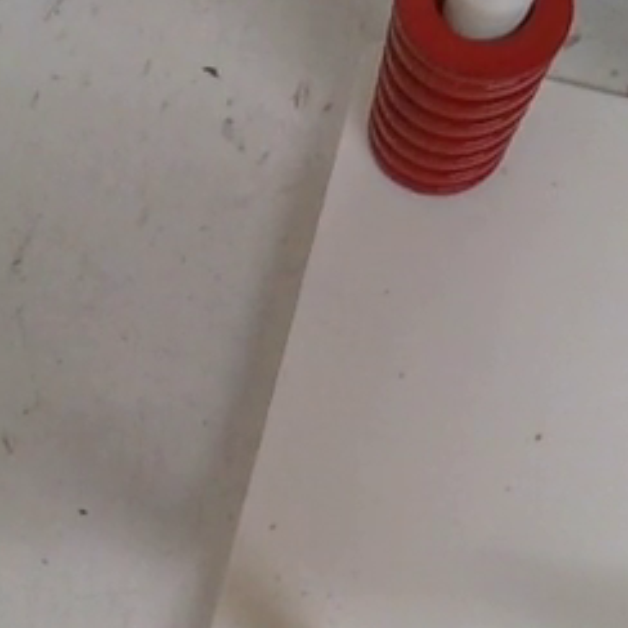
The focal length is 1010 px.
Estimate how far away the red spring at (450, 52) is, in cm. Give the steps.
True size ≈ 2.8 cm
Endpoints: (392, 21), (531, 95)
Size in the image = sqrt((531 - 392)^2 + (95 - 21)^2) = 157 px
Distance = focal length * true size / size in the image = 1010 * 2.8 / 157 = 18.0 cm
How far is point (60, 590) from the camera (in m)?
0.207
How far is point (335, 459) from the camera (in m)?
0.200
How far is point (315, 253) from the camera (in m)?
0.210
